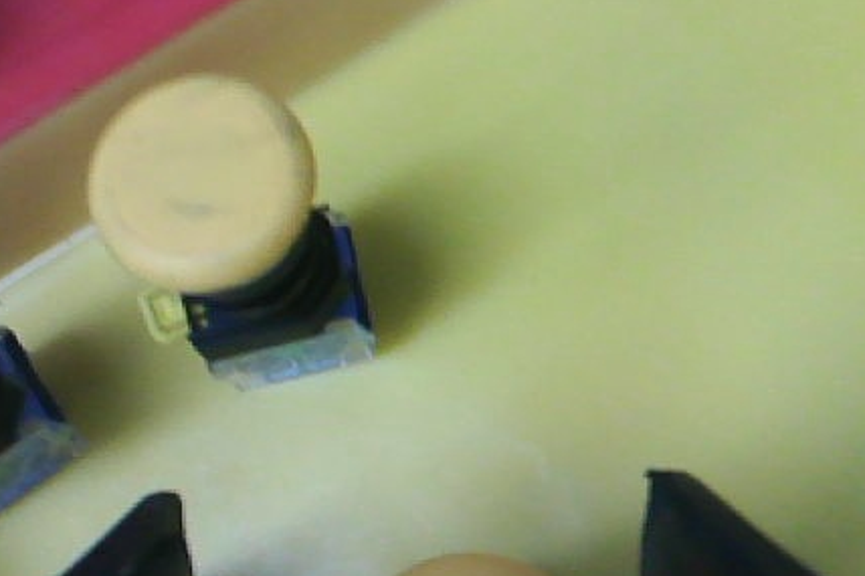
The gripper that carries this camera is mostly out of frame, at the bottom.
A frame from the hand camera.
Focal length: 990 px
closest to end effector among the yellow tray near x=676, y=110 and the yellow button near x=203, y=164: The yellow button
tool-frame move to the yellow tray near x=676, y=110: 6.2 cm to the right, 2.6 cm up, 14.6 cm forward
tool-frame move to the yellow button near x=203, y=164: 3.8 cm to the left, 3.1 cm up, 6.6 cm forward
